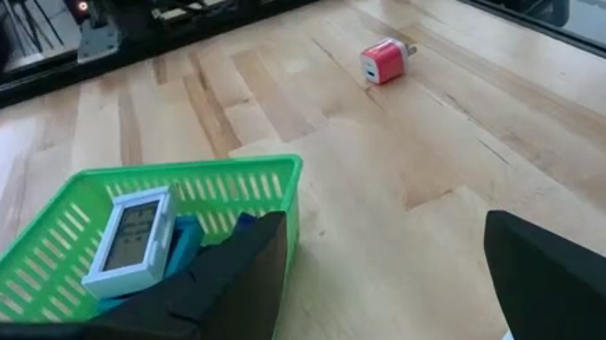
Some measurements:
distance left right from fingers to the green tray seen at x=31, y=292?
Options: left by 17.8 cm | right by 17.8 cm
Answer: left by 17.8 cm
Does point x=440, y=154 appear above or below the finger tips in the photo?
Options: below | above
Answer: above
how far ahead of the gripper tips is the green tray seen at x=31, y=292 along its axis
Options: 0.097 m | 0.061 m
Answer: 0.097 m
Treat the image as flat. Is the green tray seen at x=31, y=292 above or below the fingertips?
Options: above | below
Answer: below
